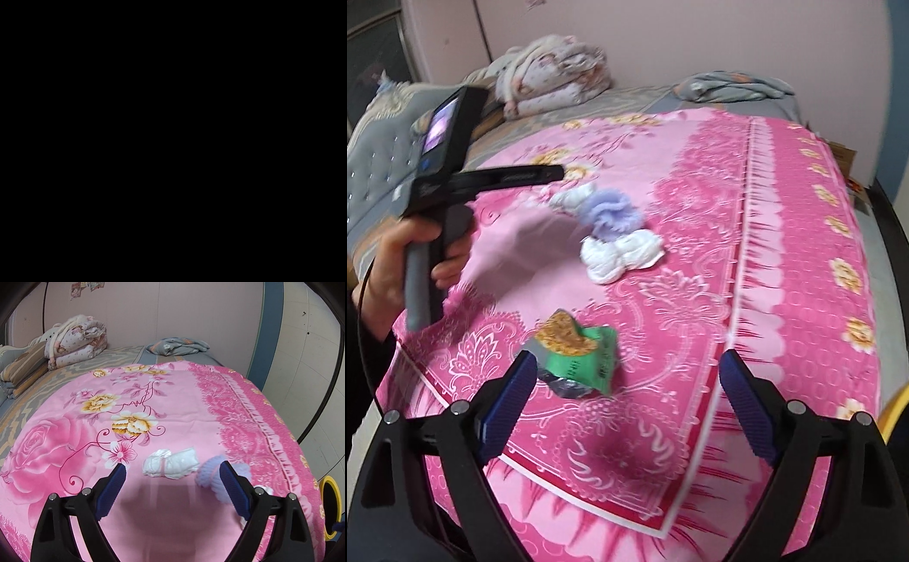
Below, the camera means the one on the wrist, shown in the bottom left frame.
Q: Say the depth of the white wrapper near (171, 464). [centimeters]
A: 18.3 centimeters
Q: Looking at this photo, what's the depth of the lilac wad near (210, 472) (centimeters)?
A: 17.5 centimeters
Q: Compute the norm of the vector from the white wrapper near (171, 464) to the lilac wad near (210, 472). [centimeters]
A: 5.7 centimeters
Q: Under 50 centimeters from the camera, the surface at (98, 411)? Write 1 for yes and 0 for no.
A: 1
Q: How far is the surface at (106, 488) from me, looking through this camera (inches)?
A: 2.9 inches
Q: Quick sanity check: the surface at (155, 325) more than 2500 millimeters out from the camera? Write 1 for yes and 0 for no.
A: 0
